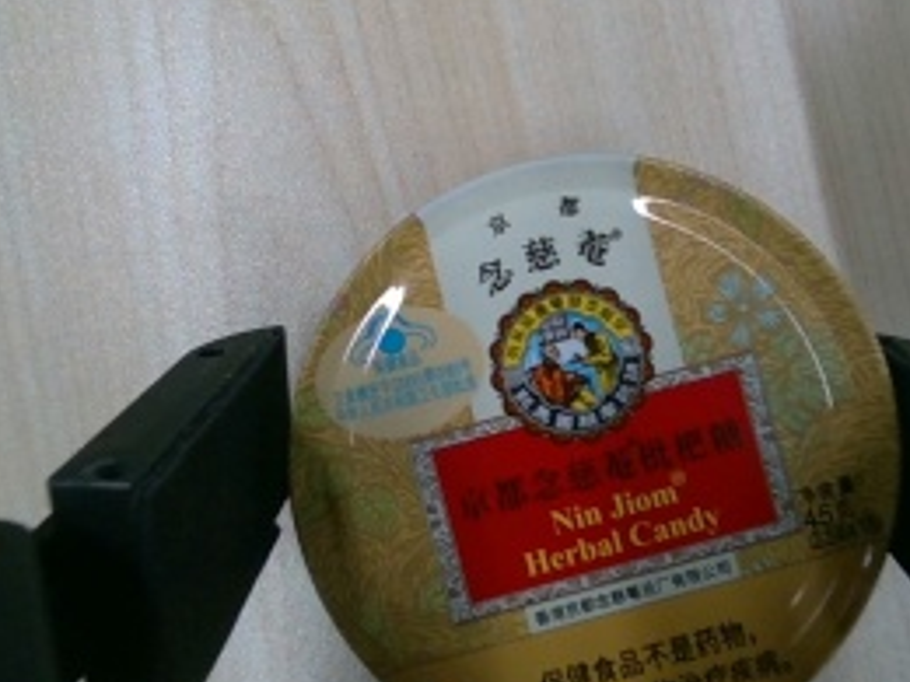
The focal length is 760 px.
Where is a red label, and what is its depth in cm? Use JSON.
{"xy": [565, 508], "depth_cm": 8.7}
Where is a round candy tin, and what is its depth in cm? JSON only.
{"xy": [596, 445], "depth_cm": 8.7}
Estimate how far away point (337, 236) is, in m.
0.11
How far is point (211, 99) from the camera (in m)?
0.11
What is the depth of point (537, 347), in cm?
8.8
